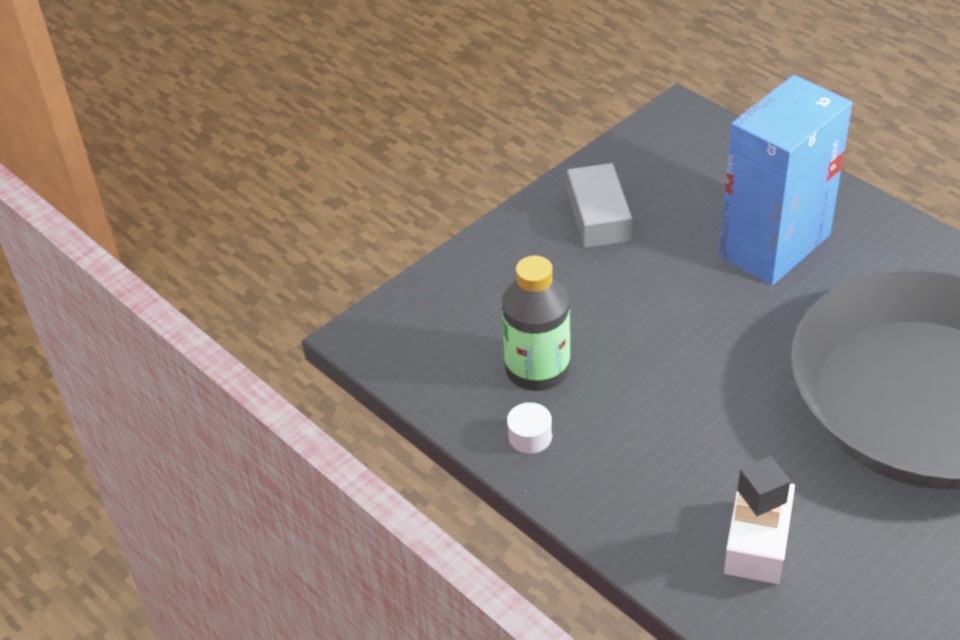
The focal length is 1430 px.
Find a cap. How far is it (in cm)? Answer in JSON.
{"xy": [529, 428], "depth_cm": 121.9}
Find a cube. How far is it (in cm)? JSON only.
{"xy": [764, 486], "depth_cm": 108.7}
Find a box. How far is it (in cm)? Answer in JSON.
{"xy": [783, 178], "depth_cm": 126.4}
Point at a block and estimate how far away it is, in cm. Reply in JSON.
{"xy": [599, 205], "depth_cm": 140.1}
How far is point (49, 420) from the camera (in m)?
2.53
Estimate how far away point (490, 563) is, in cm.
227.5
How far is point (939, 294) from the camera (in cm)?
129.9
